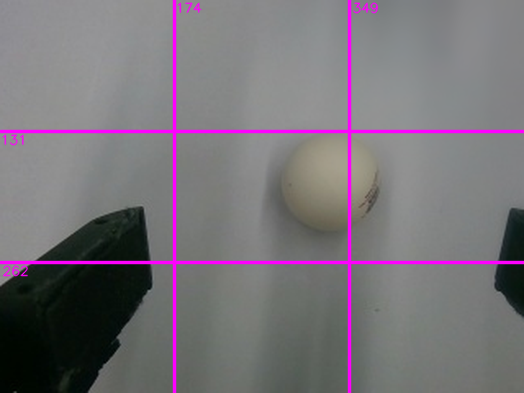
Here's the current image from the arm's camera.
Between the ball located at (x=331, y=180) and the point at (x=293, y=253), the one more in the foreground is the ball located at (x=331, y=180).
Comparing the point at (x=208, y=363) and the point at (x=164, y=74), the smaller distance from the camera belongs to the point at (x=208, y=363).
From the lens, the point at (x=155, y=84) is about 0.19 metres away.
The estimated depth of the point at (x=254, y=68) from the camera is 0.19 metres.
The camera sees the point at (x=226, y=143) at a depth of 0.18 metres.
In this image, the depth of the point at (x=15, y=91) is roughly 0.20 metres.
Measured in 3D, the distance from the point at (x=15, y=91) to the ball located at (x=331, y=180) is 0.18 metres.
